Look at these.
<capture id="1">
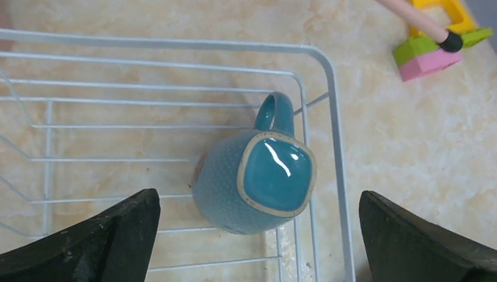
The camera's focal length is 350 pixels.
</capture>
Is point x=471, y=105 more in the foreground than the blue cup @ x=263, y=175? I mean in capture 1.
No
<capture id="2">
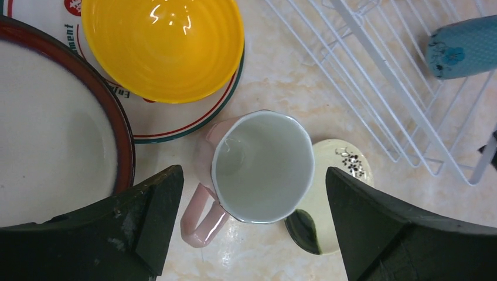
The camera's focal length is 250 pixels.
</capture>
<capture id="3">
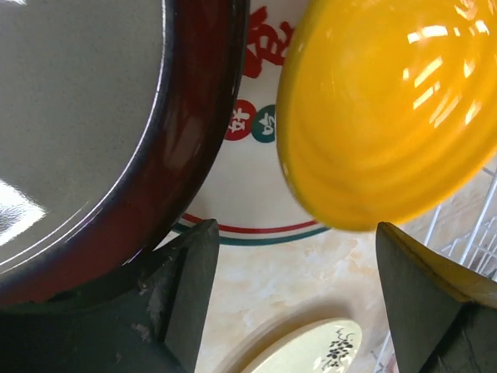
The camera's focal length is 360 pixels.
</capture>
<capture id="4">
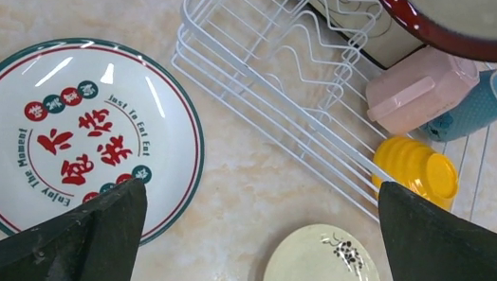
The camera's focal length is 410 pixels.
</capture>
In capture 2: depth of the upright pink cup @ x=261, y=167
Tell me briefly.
Close to 10.2 inches.
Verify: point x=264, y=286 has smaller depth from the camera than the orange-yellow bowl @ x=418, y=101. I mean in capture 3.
No
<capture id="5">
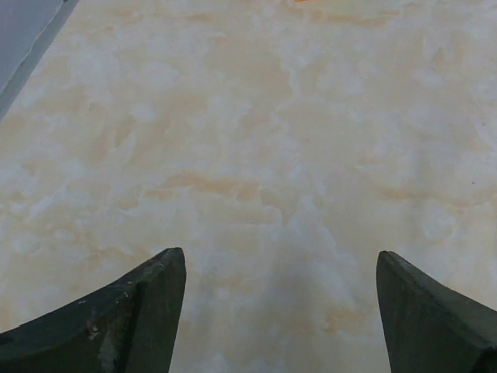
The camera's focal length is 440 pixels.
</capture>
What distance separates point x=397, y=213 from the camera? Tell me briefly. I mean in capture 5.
Roughly 8.7 inches.
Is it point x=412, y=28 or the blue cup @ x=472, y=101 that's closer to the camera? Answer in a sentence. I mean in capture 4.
Point x=412, y=28 is in front.
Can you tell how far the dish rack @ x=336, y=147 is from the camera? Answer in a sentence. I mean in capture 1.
I'd say 9.8 inches.
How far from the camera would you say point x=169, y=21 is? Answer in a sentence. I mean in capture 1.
Its depth is about 14.2 inches.
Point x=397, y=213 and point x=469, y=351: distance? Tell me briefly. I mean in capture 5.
Roughly 6.1 inches in a straight line.
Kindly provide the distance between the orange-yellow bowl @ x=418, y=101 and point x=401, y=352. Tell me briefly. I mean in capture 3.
About 4.1 inches apart.
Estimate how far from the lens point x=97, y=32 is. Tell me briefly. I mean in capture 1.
About 13.4 inches from the camera.
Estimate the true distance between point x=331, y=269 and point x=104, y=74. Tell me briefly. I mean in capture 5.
Around 7.6 inches.
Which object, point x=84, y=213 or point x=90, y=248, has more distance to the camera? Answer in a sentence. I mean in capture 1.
Point x=84, y=213 is further away.
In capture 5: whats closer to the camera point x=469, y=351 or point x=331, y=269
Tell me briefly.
Closer: point x=469, y=351
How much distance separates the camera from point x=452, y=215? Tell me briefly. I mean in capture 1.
Somewhere near 15.4 inches.
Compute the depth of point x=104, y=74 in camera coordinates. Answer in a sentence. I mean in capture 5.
That's 11.5 inches.
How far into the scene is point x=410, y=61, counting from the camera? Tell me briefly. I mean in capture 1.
Close to 15.7 inches.
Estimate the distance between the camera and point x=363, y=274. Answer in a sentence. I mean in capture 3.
It's roughly 11.7 inches from the lens.
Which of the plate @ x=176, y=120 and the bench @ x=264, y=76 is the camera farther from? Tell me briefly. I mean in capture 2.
The bench, by depth.
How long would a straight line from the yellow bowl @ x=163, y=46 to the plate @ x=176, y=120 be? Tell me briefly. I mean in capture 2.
Looks like 2.7 inches.
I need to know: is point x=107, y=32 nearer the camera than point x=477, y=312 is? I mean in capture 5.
No
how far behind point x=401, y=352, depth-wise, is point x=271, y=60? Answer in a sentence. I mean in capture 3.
That's about 1.5 inches.
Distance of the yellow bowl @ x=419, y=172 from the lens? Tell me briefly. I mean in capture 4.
Estimated at 18.0 inches.
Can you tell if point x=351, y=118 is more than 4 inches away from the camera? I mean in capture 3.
Yes
